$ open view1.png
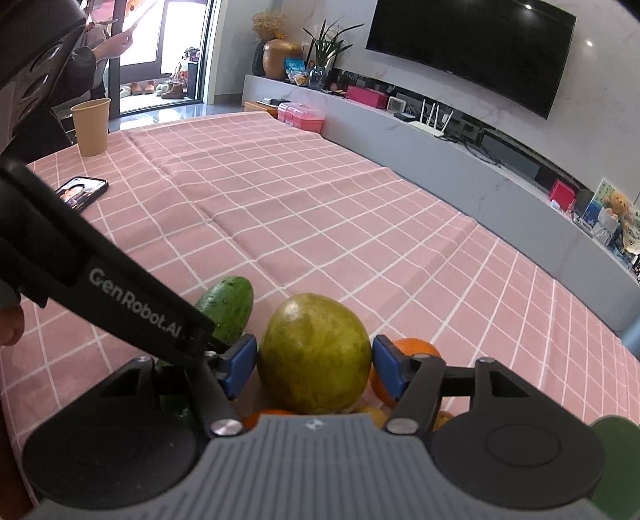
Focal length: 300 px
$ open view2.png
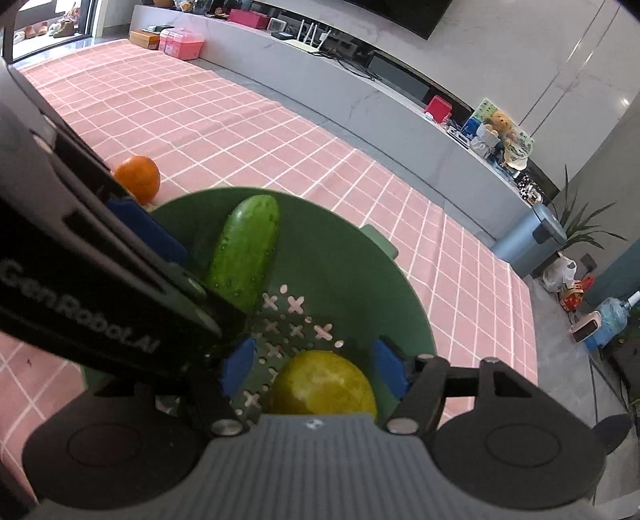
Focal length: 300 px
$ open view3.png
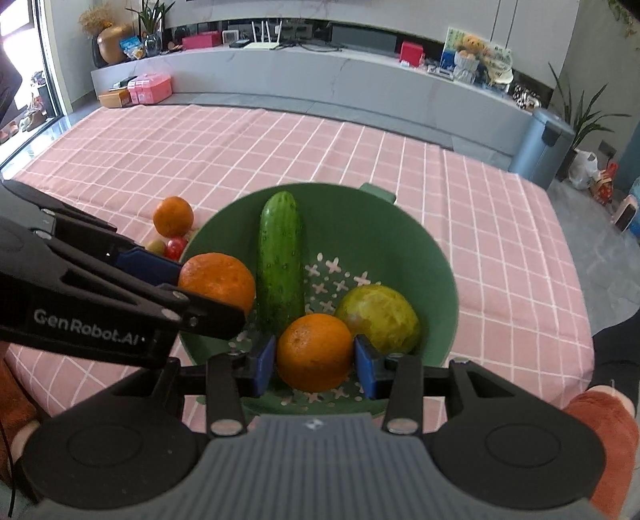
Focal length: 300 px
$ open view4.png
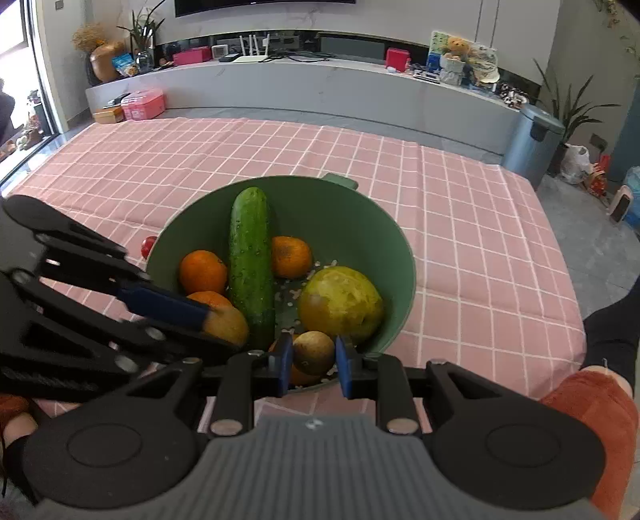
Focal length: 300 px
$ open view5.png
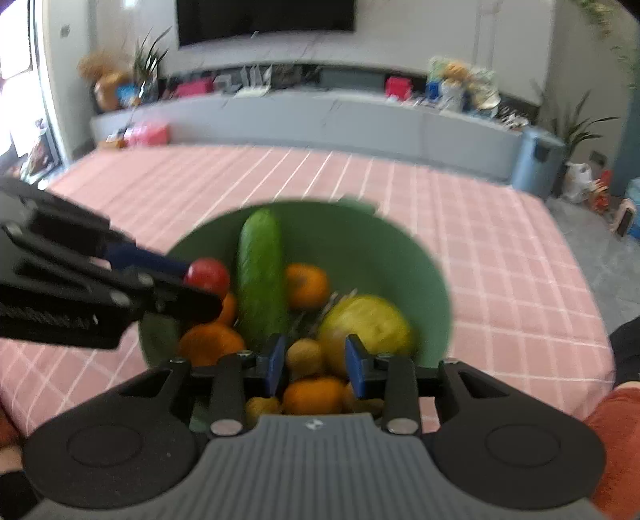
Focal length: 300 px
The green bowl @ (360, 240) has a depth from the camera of 24.2 centimeters.
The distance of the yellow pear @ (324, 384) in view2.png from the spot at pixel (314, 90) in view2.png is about 165.4 centimeters.
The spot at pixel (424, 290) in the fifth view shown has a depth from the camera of 19.5 centimeters.
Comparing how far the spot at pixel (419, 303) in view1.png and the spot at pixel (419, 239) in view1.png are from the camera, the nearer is the spot at pixel (419, 303) in view1.png.
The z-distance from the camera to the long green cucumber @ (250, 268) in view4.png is 22.1 centimeters.
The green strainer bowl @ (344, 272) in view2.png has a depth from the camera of 21.7 centimeters.
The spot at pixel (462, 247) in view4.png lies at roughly 32.6 centimeters from the camera.
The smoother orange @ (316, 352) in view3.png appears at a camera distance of 13.1 centimeters.
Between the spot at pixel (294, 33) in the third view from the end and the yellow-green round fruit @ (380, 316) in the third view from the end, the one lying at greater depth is the spot at pixel (294, 33) in the third view from the end.
